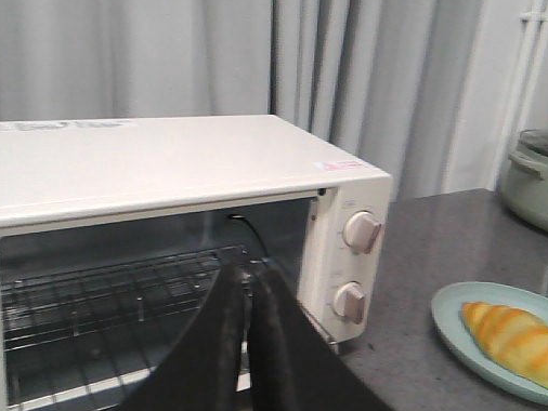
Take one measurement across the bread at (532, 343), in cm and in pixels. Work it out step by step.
True size ≈ 5.9 cm
Edges: (518, 374), (543, 322)
Apparent size = √((543 − 518)² + (374 − 322)²) = 58 px
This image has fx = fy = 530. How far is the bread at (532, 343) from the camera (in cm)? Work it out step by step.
Distance from the camera = focal length × true size ÷ apparent size = 530 × 5.9 ÷ 58 = 53.9 cm
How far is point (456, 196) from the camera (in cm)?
101.5
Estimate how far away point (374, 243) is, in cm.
47.6
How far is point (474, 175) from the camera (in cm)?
105.8
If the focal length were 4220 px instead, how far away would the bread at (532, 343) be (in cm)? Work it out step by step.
Distance from the camera = focal length × true size ÷ apparent size = 4220 × 5.9 ÷ 58 = 429.3 cm
